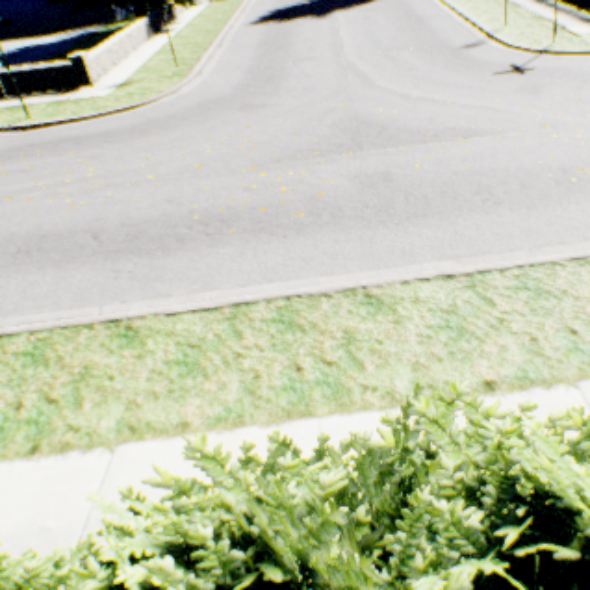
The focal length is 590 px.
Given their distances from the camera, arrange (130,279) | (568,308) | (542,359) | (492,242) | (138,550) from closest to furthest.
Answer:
(138,550) → (542,359) → (568,308) → (492,242) → (130,279)

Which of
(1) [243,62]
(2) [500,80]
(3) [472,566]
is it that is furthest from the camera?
(1) [243,62]

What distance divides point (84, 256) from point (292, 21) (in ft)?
61.4

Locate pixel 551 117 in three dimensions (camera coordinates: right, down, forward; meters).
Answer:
(4.87, -3.36, 10.50)

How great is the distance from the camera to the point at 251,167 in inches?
421

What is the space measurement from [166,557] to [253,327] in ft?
11.8

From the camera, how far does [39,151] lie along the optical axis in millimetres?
13463

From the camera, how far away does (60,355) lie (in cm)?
671

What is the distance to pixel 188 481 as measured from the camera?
3.28 meters

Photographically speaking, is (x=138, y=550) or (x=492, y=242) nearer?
(x=138, y=550)

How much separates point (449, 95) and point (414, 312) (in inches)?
320

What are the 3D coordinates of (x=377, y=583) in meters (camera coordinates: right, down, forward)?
(0.39, 1.31, 2.75)

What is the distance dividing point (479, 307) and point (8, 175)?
33.1 ft

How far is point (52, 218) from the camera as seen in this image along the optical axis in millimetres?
10187

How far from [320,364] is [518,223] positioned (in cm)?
362

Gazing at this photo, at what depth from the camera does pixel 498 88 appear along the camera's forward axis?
12477 millimetres

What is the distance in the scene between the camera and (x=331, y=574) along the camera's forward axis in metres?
2.60

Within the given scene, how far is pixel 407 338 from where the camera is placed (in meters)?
5.84

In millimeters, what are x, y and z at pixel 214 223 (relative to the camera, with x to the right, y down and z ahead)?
(-1141, -1093, 9045)

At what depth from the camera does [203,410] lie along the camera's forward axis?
18.2 ft

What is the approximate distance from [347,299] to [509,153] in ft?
15.8

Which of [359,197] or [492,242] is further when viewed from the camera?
[359,197]

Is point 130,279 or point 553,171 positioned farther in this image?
point 553,171
